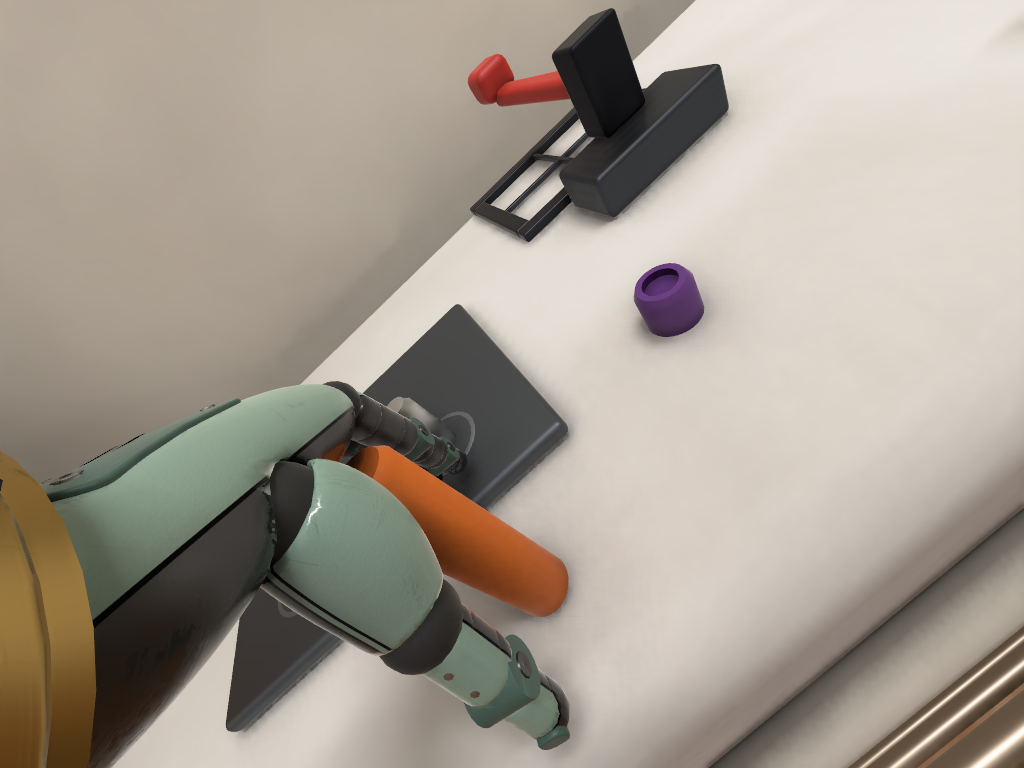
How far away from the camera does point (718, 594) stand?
12.0 cm

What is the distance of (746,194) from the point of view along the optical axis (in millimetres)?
202

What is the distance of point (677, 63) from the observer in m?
0.331

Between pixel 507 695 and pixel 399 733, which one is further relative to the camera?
pixel 399 733

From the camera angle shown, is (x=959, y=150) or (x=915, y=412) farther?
(x=959, y=150)

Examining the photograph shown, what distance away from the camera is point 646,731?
0.119m

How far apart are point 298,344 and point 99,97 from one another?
270 millimetres

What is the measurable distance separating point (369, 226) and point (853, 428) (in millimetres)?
491

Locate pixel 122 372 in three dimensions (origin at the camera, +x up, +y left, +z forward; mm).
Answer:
(13, 439, 446)

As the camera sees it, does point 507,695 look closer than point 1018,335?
Yes

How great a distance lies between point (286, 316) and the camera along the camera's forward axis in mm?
486

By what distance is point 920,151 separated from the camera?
0.160m

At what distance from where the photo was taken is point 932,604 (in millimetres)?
167

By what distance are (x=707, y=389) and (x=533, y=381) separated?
0.088 m

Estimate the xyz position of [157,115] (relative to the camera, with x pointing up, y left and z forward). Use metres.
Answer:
(0.244, 0.322, 0.359)

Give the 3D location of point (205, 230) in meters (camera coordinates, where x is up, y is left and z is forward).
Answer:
(0.160, 0.320, 0.413)

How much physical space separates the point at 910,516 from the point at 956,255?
90 mm

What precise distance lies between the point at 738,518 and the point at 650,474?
3.2 centimetres

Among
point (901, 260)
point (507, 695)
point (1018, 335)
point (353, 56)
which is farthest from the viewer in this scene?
point (353, 56)

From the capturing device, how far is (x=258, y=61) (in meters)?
0.368

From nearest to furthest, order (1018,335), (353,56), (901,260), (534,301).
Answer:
1. (1018,335)
2. (901,260)
3. (534,301)
4. (353,56)

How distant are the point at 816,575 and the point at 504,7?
1.833ft

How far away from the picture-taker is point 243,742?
190 millimetres
